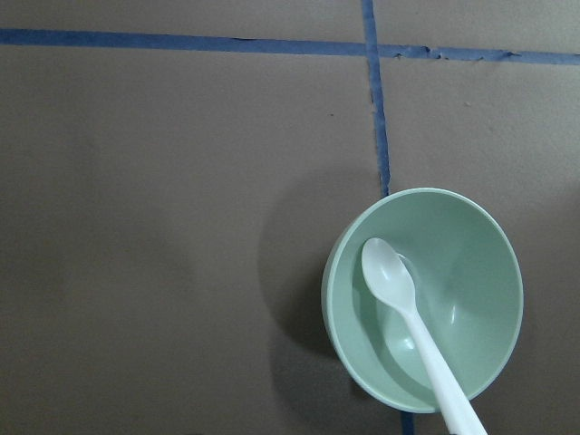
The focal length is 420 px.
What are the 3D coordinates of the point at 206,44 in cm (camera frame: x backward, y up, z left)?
(-28.1, 11.7, 5.6)

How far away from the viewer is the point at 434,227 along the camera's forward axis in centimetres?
28.8

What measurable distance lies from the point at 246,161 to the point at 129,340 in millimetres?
134

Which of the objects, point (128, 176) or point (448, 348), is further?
point (448, 348)

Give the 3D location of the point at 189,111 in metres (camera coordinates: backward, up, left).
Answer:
(-0.275, 0.071, 0.066)

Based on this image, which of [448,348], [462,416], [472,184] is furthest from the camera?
[472,184]

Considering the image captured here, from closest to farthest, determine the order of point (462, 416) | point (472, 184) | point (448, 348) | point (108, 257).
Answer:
point (462, 416), point (108, 257), point (448, 348), point (472, 184)

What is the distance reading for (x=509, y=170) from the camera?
1.124 ft

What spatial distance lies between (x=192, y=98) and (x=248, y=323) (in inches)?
5.99

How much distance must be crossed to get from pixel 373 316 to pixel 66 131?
0.231 m

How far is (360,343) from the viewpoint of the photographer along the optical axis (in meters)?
0.279

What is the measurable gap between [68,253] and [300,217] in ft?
0.481

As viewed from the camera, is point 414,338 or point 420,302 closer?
point 414,338

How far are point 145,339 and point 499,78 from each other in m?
0.334

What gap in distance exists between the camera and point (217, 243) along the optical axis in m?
0.275

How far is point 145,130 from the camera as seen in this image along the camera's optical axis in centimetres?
26.7

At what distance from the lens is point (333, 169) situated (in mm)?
301

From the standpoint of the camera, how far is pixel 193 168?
0.898 ft

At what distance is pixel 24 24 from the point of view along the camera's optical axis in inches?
9.90

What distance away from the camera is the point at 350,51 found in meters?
0.310

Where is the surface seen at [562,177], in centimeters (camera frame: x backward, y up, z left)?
(-35.7, 3.6, -23.1)

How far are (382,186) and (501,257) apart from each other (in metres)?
0.093
